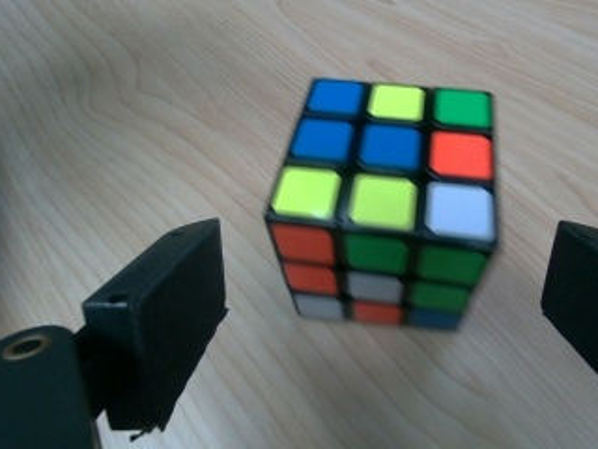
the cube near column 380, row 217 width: 53 mm
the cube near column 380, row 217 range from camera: 94 mm
